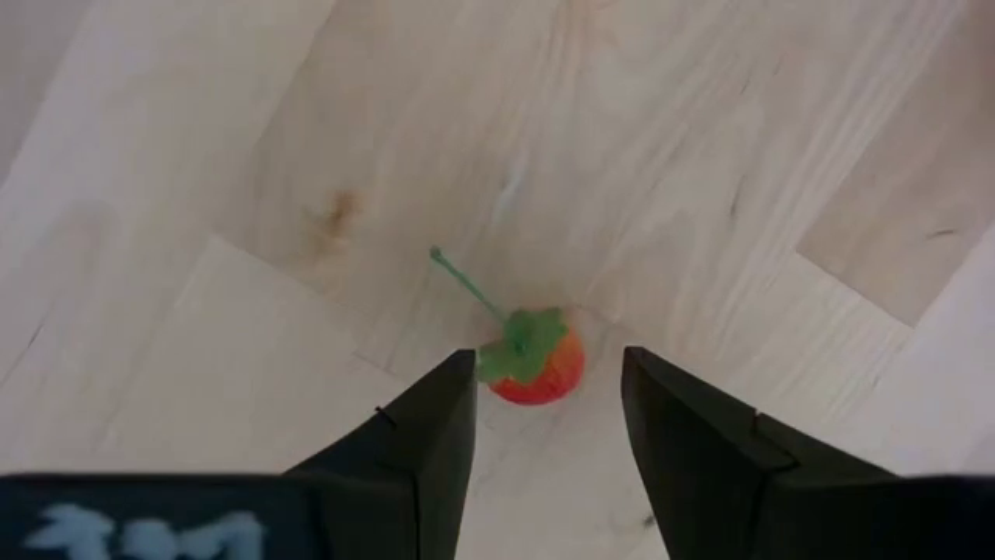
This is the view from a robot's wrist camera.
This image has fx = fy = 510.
1. What is the separation between the fingertips and the small red berry at pixel (532, 361)?
~32 mm
